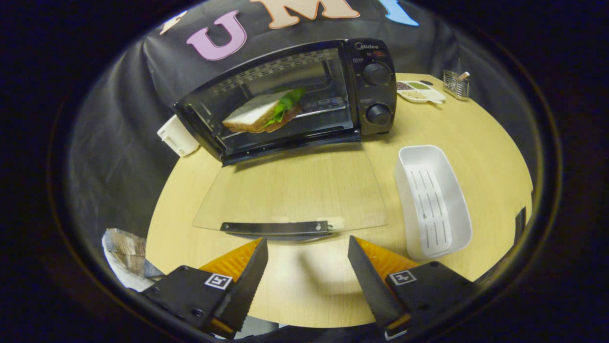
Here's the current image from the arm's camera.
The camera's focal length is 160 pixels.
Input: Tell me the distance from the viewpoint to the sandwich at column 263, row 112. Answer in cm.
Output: Maybe 24.0 cm.
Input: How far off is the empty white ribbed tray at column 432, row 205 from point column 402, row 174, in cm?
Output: I get 7.5 cm.
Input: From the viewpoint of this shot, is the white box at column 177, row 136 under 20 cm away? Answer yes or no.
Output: No.
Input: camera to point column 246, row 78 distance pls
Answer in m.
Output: 0.192 m, roughly.
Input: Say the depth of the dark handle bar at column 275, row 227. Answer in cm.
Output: The depth is 19.8 cm.
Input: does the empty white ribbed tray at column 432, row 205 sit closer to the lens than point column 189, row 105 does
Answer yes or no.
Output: Yes.
